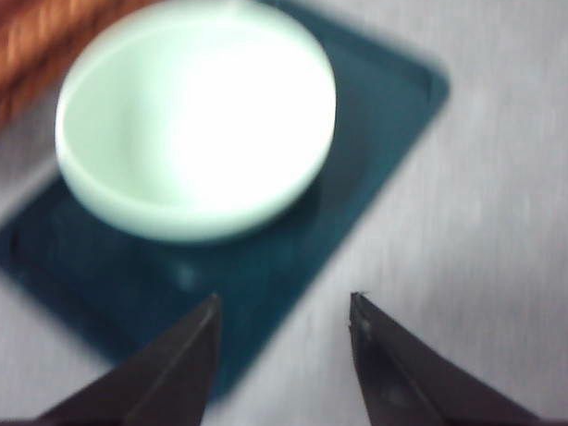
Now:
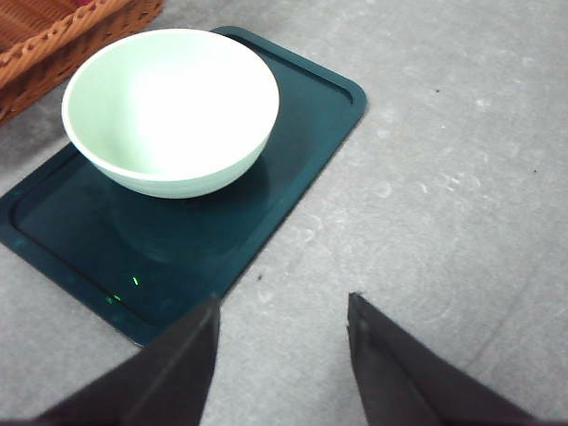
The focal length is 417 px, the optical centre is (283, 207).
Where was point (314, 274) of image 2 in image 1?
hidden
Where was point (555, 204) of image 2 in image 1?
out of view
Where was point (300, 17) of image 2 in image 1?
out of view
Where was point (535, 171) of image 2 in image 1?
out of view
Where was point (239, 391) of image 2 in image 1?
out of view
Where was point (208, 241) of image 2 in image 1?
[243, 284]
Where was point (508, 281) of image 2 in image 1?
out of view
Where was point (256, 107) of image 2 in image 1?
[305, 110]
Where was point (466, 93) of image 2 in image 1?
out of view
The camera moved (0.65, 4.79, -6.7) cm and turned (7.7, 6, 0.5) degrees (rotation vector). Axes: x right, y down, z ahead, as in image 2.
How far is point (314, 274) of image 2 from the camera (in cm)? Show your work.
Match in image 1: hidden, so can't triangulate
Depth: about 27.7 cm
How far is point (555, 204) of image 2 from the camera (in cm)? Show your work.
Match in image 1: out of view, so can't triangulate
Depth: about 32.1 cm
